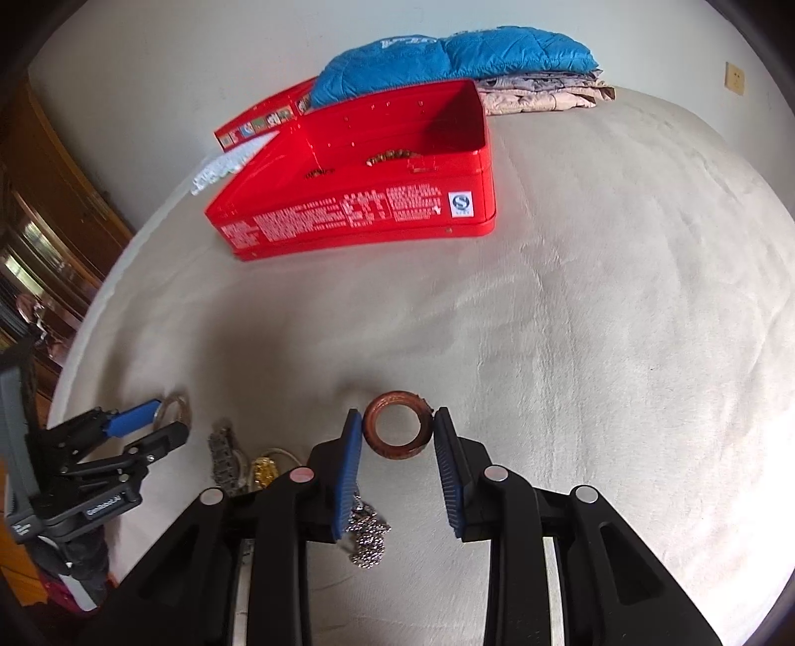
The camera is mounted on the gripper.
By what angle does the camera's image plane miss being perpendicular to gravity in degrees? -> 37
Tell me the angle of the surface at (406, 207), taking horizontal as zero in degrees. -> 88
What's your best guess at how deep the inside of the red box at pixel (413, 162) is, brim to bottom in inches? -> 2
